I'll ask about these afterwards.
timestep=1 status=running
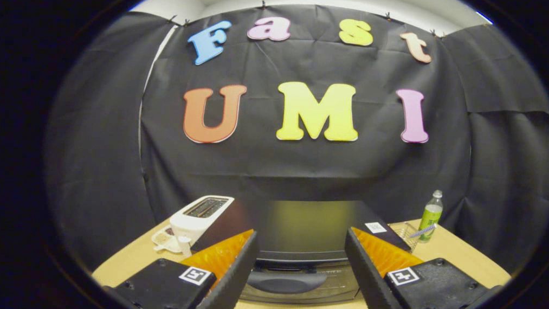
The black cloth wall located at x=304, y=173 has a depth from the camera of 26.2 inches.
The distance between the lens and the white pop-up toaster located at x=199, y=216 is 13.9 inches.
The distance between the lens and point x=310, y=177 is 26.0 inches.
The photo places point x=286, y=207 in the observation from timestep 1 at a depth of 14.0 inches.
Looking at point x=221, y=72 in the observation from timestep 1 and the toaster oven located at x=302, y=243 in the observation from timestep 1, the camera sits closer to the toaster oven located at x=302, y=243 in the observation from timestep 1.
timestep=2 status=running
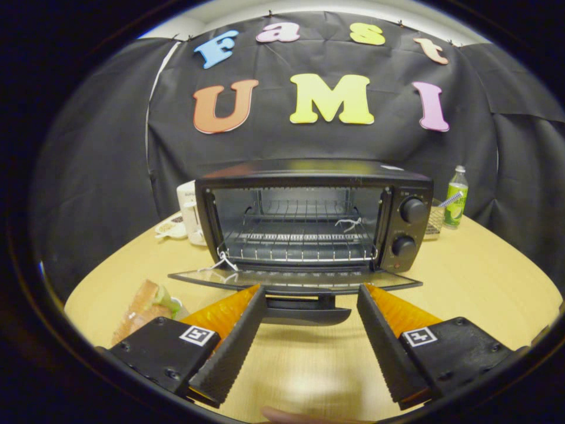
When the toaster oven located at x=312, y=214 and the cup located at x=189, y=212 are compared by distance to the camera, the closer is the cup.
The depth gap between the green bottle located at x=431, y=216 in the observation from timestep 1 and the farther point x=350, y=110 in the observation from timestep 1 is 13.8 inches.
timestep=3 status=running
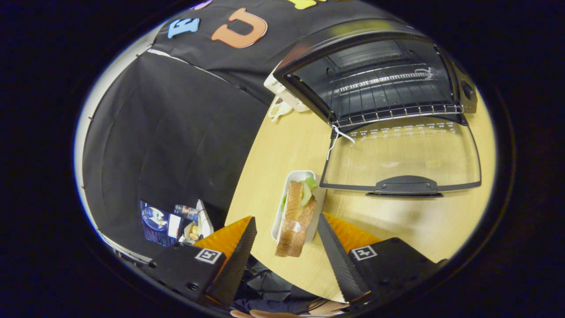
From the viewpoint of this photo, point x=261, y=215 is 13.0 inches away.
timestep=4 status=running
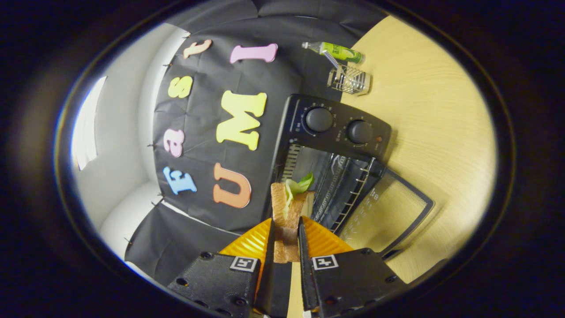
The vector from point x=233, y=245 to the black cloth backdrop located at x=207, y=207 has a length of 38.7 inches.
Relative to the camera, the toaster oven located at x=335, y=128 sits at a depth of 7.0 inches.
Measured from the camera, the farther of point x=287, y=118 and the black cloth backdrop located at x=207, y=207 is the black cloth backdrop located at x=207, y=207.
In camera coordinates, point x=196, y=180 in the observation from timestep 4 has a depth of 32.9 inches.
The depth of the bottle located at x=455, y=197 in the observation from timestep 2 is 11.7 inches.
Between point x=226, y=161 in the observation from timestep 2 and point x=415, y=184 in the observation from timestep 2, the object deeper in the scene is point x=226, y=161 in the observation from timestep 2.
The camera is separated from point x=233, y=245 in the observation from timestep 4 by 3.3 inches.
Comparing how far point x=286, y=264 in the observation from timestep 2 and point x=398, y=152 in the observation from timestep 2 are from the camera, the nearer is point x=286, y=264 in the observation from timestep 2.
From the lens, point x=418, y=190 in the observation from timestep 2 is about 7.4 inches away.
